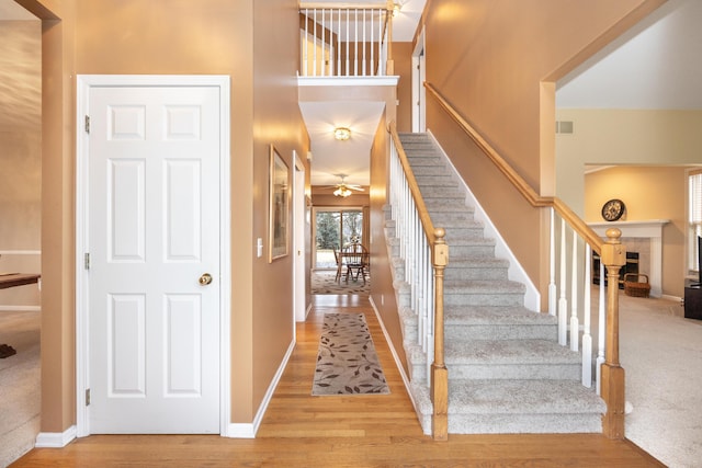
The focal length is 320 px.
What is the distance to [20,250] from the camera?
5.04 m

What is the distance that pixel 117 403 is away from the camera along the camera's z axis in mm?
1994

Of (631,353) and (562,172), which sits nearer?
(631,353)

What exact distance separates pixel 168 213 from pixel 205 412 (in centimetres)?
126

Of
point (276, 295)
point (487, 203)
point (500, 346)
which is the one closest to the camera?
point (500, 346)

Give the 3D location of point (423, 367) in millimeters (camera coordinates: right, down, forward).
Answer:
(489, 897, 2160)

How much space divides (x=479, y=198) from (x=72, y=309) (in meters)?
3.54

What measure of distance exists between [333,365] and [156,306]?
1.71 m

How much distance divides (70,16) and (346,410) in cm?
307

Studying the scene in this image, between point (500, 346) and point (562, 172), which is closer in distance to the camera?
point (500, 346)

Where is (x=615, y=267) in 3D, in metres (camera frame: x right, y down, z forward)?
(1.58, 0.20, 1.92)

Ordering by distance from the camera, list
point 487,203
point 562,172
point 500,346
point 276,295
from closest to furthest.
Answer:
point 500,346 < point 276,295 < point 487,203 < point 562,172

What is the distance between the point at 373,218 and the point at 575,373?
3420 millimetres

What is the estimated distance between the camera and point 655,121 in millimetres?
4180

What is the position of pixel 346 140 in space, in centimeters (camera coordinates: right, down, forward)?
(-8, -158, 545)

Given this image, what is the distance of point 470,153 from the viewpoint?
3.68 meters

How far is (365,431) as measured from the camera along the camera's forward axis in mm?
2025

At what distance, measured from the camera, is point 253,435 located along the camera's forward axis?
6.47 ft

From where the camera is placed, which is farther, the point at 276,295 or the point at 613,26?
the point at 276,295

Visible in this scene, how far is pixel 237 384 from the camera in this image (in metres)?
2.00

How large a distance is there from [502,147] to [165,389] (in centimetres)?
329

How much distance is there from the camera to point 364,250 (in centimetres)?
867

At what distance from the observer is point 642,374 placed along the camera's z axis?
2.71 meters
